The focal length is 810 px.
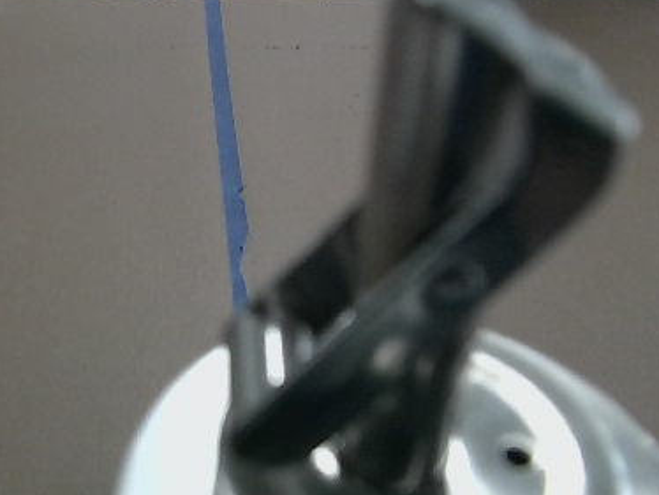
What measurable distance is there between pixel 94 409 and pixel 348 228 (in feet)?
0.57

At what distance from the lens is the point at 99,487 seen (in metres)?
0.25

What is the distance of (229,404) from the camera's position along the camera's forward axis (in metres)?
0.14

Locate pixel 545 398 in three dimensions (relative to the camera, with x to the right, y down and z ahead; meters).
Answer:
(0.043, 0.030, 0.167)

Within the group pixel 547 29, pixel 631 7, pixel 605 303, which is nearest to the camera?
pixel 605 303

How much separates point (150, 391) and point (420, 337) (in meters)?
0.18

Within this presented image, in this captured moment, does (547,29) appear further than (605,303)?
Yes

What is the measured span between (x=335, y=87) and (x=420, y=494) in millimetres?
352

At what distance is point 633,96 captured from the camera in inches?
19.58

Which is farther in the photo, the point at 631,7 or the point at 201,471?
the point at 631,7

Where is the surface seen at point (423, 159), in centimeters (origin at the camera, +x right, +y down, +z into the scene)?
(1.4, -1.3, 12.4)

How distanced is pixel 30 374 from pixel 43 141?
15.6 centimetres

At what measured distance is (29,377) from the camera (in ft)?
0.93

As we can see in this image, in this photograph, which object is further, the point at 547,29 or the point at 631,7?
the point at 631,7

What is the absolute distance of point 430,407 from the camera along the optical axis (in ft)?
0.46

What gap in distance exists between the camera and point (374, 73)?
490 mm

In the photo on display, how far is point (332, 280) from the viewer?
5.52 inches

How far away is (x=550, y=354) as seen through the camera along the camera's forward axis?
1.064 ft

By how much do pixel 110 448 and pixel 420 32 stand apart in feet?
0.64

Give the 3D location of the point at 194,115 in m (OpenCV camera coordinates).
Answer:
(-0.072, -0.071, 0.433)

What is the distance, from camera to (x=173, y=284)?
33.0 cm

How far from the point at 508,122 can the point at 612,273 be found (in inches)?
10.59

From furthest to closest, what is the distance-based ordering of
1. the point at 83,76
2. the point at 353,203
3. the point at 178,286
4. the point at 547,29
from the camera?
1. the point at 547,29
2. the point at 83,76
3. the point at 353,203
4. the point at 178,286
